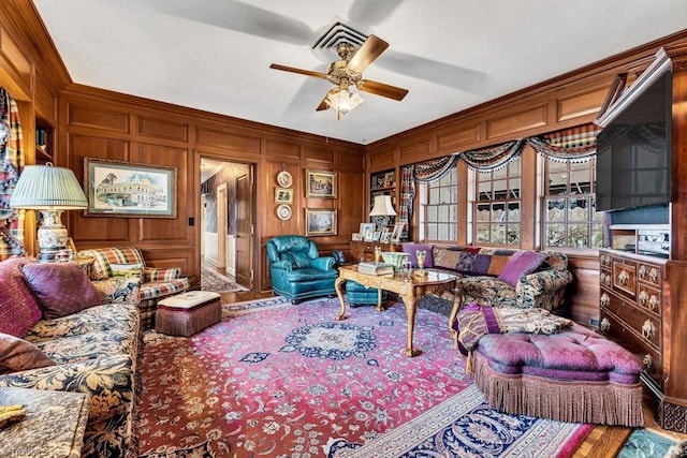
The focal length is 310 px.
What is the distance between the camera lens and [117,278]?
3002 millimetres

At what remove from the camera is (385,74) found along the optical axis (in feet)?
10.7

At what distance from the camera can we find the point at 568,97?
11.1ft

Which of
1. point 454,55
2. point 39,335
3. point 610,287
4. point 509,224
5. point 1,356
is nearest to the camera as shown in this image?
point 1,356

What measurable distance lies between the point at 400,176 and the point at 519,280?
289 centimetres

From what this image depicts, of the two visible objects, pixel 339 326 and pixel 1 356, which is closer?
pixel 1 356

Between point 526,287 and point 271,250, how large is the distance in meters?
3.39

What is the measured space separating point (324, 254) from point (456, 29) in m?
4.03

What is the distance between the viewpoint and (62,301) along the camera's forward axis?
2045 mm

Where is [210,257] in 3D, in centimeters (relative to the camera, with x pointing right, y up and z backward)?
(-376, -82, -878)

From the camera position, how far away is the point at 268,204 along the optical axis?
16.9ft

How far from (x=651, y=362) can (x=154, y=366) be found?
3.32m

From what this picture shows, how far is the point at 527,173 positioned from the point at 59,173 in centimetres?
476

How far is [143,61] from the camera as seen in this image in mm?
3043

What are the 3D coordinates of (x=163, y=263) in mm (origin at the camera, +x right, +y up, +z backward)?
(-2452, -468, -4223)

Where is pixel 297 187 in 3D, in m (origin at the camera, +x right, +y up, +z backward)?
(-0.80, 0.73, -5.43)

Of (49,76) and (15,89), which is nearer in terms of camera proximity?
(15,89)

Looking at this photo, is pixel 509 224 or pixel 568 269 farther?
pixel 509 224

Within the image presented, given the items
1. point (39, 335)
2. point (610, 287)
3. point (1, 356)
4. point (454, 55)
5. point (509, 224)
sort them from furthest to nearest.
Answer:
1. point (509, 224)
2. point (454, 55)
3. point (610, 287)
4. point (39, 335)
5. point (1, 356)

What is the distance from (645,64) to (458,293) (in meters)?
2.67

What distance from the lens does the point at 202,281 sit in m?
5.88

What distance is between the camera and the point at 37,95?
289cm

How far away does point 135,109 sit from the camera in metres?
4.02
